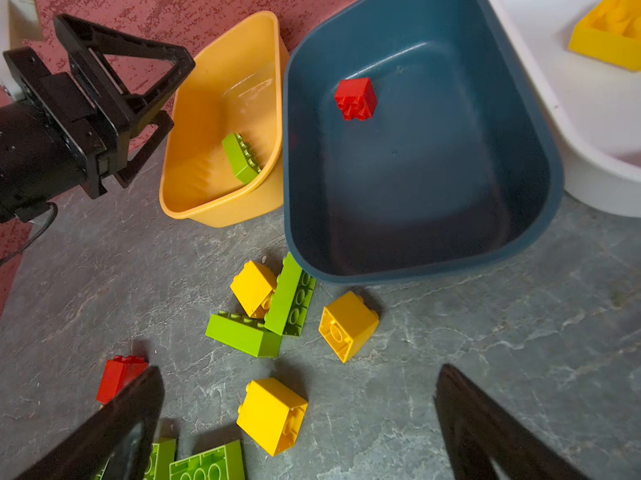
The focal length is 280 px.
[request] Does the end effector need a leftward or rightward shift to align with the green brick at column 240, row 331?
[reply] In the photo, the green brick at column 240, row 331 is found to the left of the gripper.
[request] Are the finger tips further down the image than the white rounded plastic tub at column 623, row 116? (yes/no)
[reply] Yes.
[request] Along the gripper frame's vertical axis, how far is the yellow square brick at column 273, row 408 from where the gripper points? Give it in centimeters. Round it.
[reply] The gripper's vertical error to the yellow square brick at column 273, row 408, expressed in its own frame, is 12 cm down.
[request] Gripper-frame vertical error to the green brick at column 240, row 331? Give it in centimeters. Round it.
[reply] The up/down offset of the green brick at column 240, row 331 from the tool axis, in gripper coordinates, is 10 cm down.
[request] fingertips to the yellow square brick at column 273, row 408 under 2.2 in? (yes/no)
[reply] No.
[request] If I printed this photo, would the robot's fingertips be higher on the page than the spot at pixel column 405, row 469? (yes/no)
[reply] Yes.
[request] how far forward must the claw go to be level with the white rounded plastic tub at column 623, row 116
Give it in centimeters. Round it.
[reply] Looking down the gripper's axis, the fingertips are behind the white rounded plastic tub at column 623, row 116 by 13 cm.
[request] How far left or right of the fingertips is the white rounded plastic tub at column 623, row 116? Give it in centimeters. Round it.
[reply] I need to move sideways to line up with the white rounded plastic tub at column 623, row 116, and the move is 22 cm right.
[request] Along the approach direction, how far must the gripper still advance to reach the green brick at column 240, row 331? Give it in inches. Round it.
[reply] Along the gripper's pointing direction, the green brick at column 240, row 331 lies ahead of the fingertips by 5 in.
